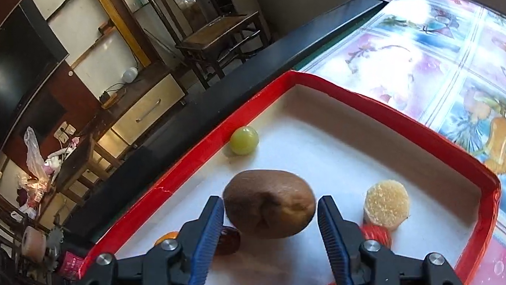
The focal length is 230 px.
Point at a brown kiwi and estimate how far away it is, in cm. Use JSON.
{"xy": [269, 209], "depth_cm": 11.5}
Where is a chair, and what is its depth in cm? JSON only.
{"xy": [213, 37], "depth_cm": 112.4}
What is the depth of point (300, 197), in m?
0.117
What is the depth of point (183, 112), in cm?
26.4
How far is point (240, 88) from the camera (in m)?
0.251
